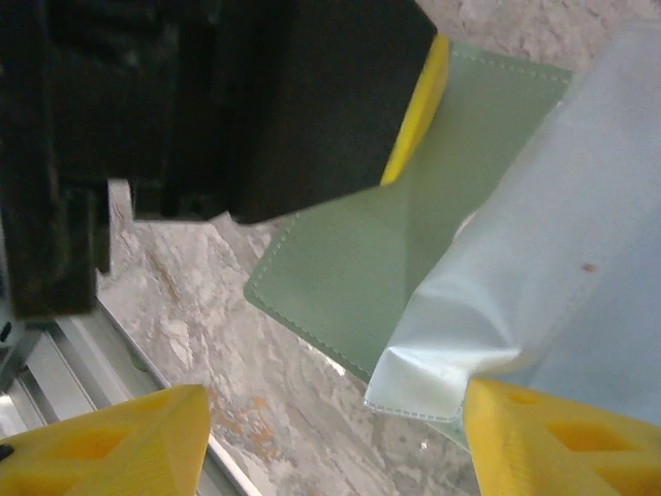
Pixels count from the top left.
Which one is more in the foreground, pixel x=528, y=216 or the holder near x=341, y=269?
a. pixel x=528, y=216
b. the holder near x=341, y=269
a. pixel x=528, y=216

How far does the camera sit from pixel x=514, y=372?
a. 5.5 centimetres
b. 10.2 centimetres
b. 10.2 centimetres

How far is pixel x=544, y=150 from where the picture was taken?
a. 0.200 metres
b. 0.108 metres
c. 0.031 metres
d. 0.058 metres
b. 0.108 metres

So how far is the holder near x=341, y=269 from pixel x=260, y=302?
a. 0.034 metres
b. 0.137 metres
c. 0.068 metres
a. 0.034 metres

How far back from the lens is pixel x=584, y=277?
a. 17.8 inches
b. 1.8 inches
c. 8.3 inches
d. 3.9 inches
d. 3.9 inches

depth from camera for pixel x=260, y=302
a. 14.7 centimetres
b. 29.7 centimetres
a. 14.7 centimetres

